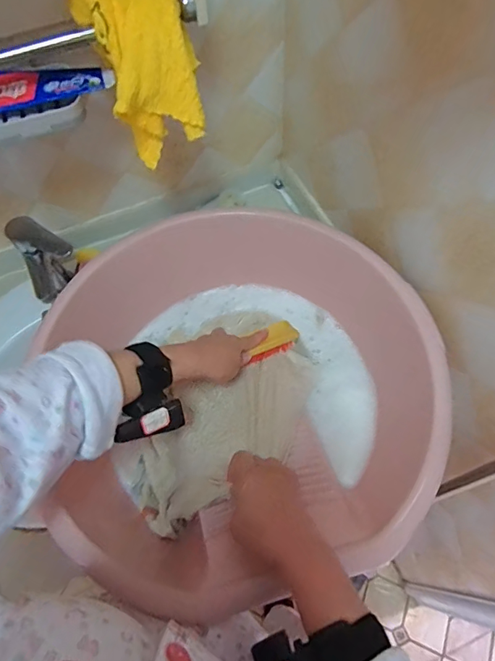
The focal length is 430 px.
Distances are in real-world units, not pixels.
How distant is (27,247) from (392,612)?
1.23 meters

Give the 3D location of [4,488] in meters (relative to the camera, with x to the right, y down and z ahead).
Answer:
(-0.167, 0.109, 0.298)

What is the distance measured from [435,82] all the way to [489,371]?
1.013ft

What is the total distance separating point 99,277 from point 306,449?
0.34 metres

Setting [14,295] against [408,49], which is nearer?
[408,49]

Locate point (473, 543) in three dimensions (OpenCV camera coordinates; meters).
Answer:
(0.352, 0.331, 0.680)

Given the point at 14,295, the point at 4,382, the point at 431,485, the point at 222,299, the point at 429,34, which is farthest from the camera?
the point at 14,295

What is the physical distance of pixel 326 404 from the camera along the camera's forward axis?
588 millimetres

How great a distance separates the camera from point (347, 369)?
0.61 meters

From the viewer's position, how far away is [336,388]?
599 mm

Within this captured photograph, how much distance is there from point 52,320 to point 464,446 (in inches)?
22.29

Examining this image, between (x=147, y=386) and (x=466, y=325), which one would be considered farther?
(x=466, y=325)

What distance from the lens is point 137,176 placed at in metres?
0.73

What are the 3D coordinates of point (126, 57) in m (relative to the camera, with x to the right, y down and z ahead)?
(-0.126, -0.285, 0.437)

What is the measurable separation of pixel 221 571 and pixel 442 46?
1.671 ft

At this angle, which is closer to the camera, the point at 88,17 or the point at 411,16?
the point at 411,16

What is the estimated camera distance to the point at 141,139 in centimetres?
51.7

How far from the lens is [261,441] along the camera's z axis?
1.632 feet

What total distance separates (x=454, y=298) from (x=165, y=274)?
1.266ft

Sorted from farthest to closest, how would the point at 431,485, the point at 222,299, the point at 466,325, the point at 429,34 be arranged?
1. the point at 222,299
2. the point at 466,325
3. the point at 431,485
4. the point at 429,34

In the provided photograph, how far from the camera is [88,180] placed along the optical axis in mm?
706

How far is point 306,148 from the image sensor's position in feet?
2.35

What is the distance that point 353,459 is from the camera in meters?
0.55
